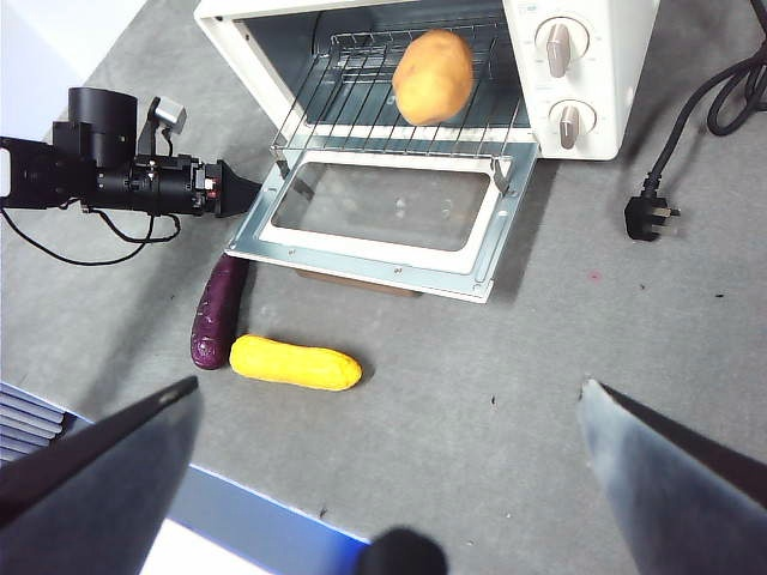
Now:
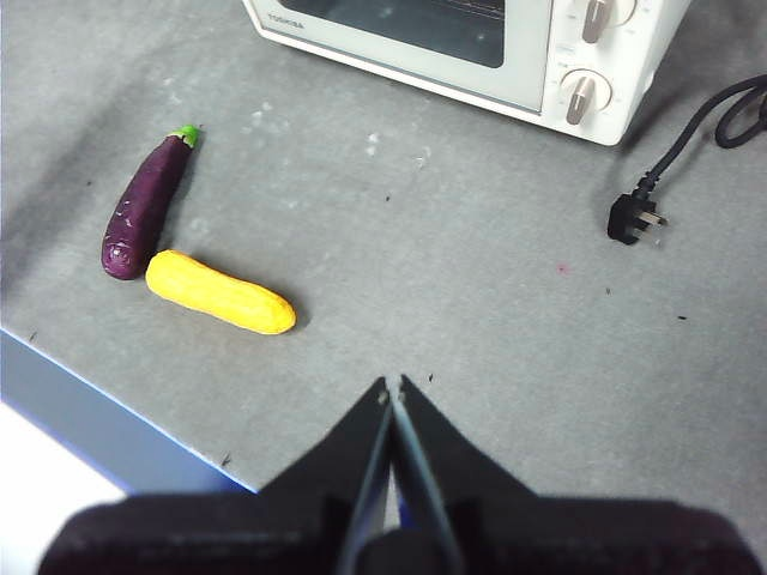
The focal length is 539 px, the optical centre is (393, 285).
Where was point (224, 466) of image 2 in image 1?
[322, 517]
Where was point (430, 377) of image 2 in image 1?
[493, 400]
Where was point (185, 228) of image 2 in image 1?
[256, 315]
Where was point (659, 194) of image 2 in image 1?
[669, 190]
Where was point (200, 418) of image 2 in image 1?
[295, 477]
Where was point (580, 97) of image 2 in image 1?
[567, 124]
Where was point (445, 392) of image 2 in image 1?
[508, 410]
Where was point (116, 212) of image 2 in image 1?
[198, 313]
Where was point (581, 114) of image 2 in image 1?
[573, 138]
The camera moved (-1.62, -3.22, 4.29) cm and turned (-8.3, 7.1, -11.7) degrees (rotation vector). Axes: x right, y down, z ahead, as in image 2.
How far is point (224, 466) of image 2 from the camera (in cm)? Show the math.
In image 1: (322, 517)
Lens distortion: small
With the camera's turn undone = (322, 517) rotated by (8.3, -7.1, 11.7) degrees = (221, 410)
Disparity in y = 410 - 466 = -56 px
Pixels from centre = 410 - 285 = 125 px
Depth = (focal length · move down - pixels from centre · move ahead) / disparity = (539 · (-3.22) - 125 · 4.29) / (-56) = (-1735.58 - 536.25) / (-56) = -2271.83 / (-56) = 40.6 cm
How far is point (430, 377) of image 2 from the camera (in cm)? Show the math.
In image 1: (493, 400)
Lens distortion: small
With the camera's turn undone = (493, 400) rotated by (8.3, -7.1, 11.7) degrees = (407, 330)
Disparity in y = 330 - 377 = -47 px
Pixels from centre = 330 - 285 = 45 px
Depth = (focal length · move down - pixels from centre · move ahead) / disparity = (539 · (-3.22) - 45 · 4.29) / (-47) = (-1735.58 - 193.05) / (-47) = -1928.63 / (-47) = 41.0 cm
